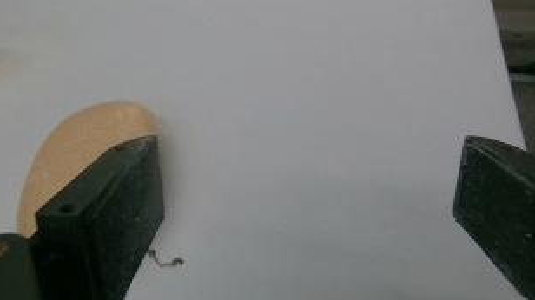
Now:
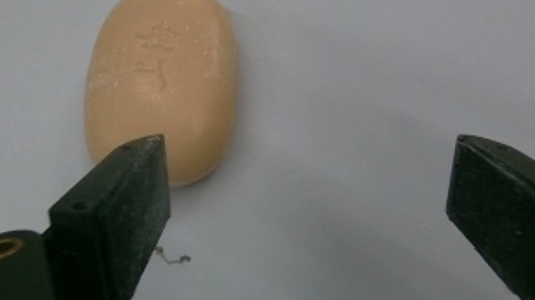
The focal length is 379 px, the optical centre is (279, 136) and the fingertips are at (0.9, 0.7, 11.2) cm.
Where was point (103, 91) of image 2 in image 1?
[35, 183]
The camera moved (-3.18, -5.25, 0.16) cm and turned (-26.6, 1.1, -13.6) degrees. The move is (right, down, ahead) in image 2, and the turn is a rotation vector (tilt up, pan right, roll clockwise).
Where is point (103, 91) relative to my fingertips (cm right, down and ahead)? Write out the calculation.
Match in image 1: (35, 183)
Lens distortion: small
Corrected for the turn = (35, 183) rotated by (26.6, -1.1, 13.6) degrees = (19, -66)
Shift in y = -66 − 91 = -157 px
Pixels from centre = -66 − 136 = -202 px
Depth = (focal length × move down − pixels from centre × move ahead) / shift = (379 × (-5.25) − (-202) × 0.16) / (-157) = (-1989.75 − (-32.32)) / (-157) = -1957.43 / (-157) = 12.5 cm
Right of the camera = (x − centre x) × depth / focal length = (103 − 279) × 12.5 / 379 = -5.8 cm
Down from the camera = (y − centre y) × depth / focal length = (91 − 136) × 12.5 / 379 = -1.5 cm
Offset = (right, down, depth) − fingertips = (-5.8, -1.5, 12.5) − (0.9, 0.7, 11.2) = (-6.7, -2.2, 1.3) cm
Between the fingers? no
